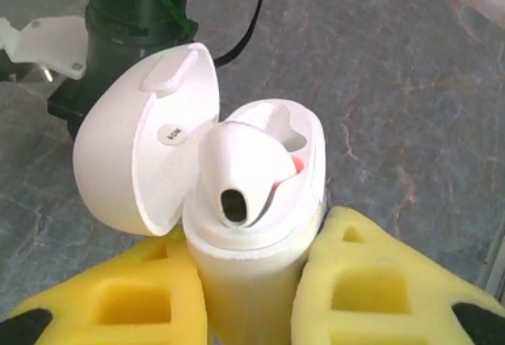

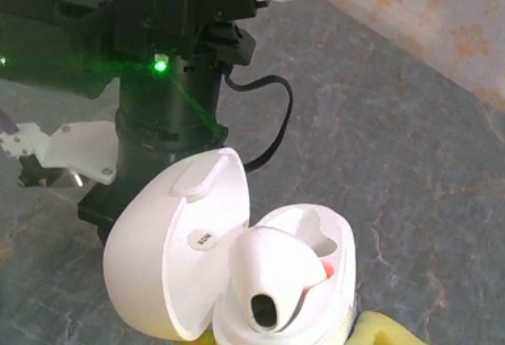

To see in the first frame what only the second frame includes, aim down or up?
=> Up.
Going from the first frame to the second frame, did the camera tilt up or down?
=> Up.
